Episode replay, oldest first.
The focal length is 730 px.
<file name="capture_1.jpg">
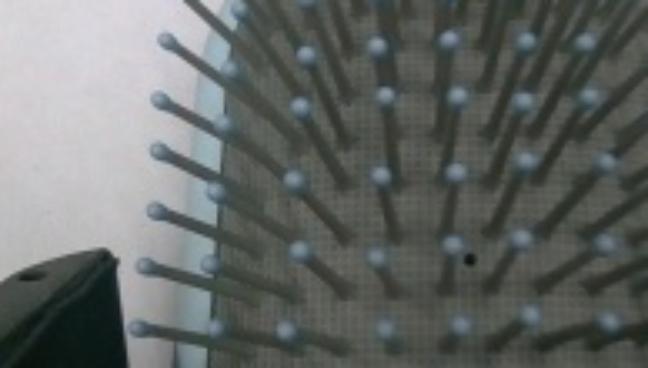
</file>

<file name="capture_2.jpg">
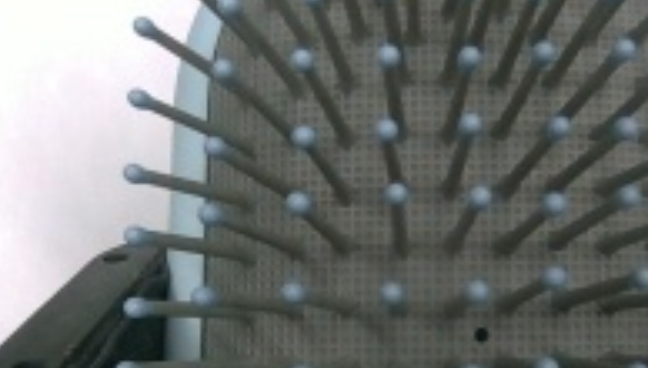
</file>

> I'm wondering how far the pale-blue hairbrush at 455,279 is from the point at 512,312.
7 mm
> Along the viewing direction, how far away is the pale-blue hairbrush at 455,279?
81 mm
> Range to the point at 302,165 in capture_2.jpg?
85 mm
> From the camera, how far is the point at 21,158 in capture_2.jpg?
158 mm
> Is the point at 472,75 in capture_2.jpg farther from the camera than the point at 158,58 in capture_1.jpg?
nope
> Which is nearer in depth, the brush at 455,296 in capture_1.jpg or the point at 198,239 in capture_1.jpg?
the brush at 455,296 in capture_1.jpg
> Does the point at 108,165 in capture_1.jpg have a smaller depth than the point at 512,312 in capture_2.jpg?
nope
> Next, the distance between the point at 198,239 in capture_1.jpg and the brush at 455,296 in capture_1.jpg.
48 mm
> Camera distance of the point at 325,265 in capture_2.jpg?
83 mm
